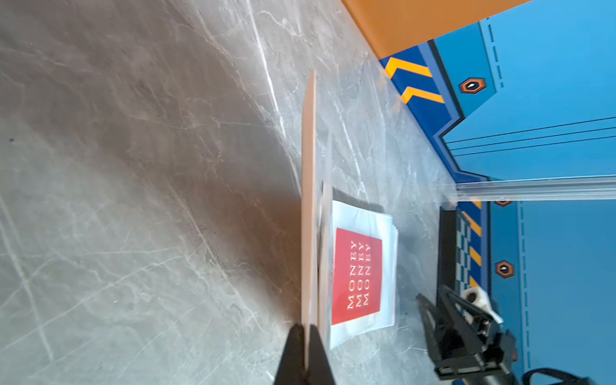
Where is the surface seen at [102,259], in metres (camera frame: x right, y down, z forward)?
(-0.122, 0.037, 0.164)

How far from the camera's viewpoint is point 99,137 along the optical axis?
164 mm

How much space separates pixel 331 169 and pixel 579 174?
0.756 meters

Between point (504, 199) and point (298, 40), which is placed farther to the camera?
point (504, 199)

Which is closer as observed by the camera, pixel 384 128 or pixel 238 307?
pixel 238 307

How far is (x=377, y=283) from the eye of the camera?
41.6 cm

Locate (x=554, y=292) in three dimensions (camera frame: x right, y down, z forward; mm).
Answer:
(614, 233, 700)

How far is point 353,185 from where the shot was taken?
382 mm

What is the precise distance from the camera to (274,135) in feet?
0.892

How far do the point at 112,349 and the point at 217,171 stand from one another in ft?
0.412

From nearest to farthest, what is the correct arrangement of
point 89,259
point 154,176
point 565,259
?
1. point 89,259
2. point 154,176
3. point 565,259

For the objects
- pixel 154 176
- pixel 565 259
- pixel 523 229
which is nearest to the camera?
pixel 154 176

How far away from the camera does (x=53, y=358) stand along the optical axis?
14.6cm

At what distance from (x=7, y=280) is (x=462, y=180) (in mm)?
970

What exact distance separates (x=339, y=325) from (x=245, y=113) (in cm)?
25.3

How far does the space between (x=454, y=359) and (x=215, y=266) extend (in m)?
0.348

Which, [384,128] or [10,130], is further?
[384,128]

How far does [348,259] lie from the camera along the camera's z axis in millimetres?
353

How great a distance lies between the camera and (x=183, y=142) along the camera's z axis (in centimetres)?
20.3

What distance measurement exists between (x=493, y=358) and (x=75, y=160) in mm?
470

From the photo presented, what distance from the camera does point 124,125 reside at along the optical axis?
174 millimetres

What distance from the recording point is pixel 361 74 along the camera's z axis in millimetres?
412

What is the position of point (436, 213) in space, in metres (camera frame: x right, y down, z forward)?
(0.307, 0.045, 0.664)
